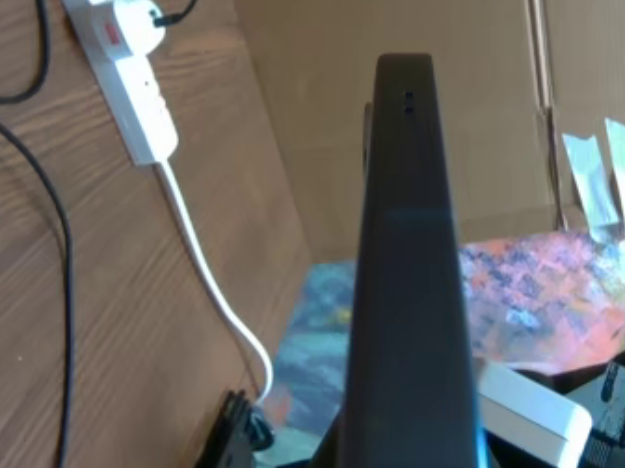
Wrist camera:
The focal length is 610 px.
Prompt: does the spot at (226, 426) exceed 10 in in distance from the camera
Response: yes

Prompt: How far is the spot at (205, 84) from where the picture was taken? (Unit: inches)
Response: 30.8 in

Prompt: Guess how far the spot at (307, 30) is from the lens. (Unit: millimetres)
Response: 914 mm

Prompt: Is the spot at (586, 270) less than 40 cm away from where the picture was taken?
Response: no

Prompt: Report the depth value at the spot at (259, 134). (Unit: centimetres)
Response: 93.8 cm

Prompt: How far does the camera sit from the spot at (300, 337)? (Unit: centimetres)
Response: 115.5 cm

